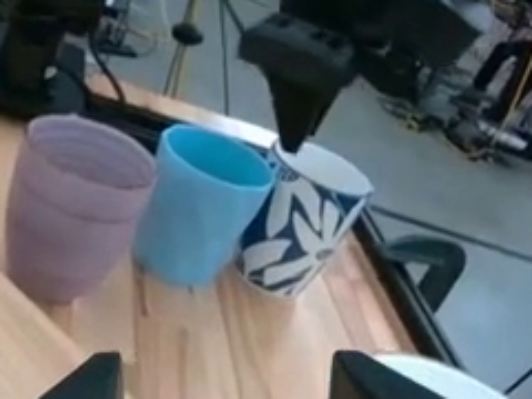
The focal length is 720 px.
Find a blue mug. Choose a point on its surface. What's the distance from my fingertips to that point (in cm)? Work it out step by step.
Where the fingertips would meet: at (236, 377), depth ≈ 10.9 cm
Blue mug: at (205, 220), depth ≈ 51.6 cm
Forward = object depth - fingertip depth = 51.6 - 10.9 = 40.7 cm
Right of the fingertips ≈ 1.7 cm
Down from the fingertips ≈ -4.4 cm
Total distance = √(forward² + right² + down²) = √(40.7² + 1.7² + (-4.4)²) = 41.0 cm
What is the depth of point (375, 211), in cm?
310.1
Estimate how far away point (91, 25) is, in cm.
64.4
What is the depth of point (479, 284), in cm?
295.1
